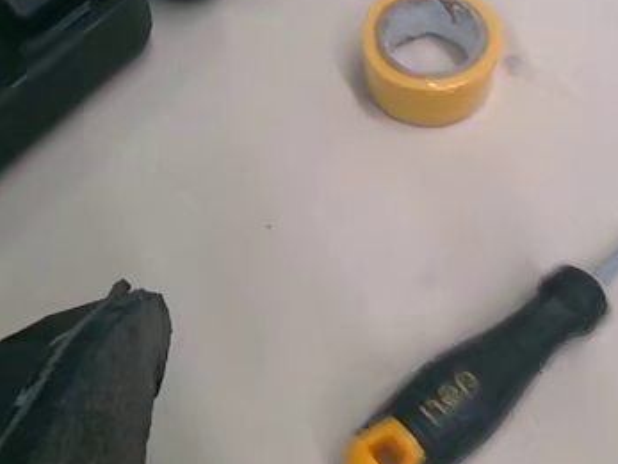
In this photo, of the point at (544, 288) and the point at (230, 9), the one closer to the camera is the point at (544, 288).
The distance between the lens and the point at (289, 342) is 7.5 inches.
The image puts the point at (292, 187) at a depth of 8.4 inches.
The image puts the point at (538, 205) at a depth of 8.0 inches.
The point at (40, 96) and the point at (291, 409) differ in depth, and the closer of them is the point at (291, 409).
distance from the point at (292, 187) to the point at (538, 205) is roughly 2.9 inches
